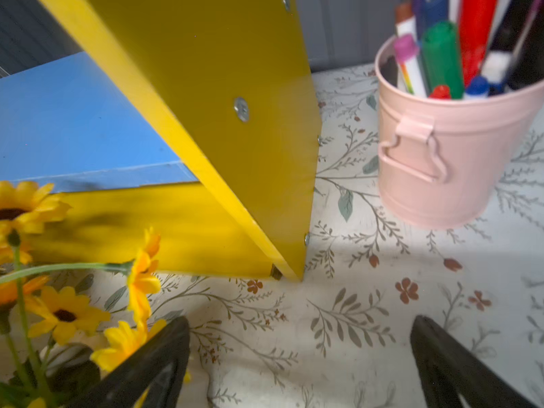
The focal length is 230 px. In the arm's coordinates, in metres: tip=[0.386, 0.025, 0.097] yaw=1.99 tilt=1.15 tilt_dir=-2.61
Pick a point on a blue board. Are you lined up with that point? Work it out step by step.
Blue board: at (69, 135)
Going straight down, the gripper lands at: (334, 358)
Offset right in the image ~ -0.156 m
Offset up in the image ~ 0.108 m
Image right, in the arm's axes = (cos(yaw), sin(yaw)) = (cos(1.99), sin(1.99)) = (-0.407, 0.913)
Image up, in the arm's axes = (-sin(yaw), cos(yaw)) = (-0.913, -0.407)
Move = offset right * image right + offset up * image up = -0.156 * (-0.407, 0.913) + 0.108 * (-0.913, -0.407) = (-0.035, -0.186) m
Target = tip + move = (0.386, 0.025) + (-0.035, -0.186) = (0.351, -0.161) m
Distance to move = sqrt((-0.035)**2 + (-0.186)**2) = 0.189 m
Lined up (within 0.02 m)? 0.189 >= 0.02, so no
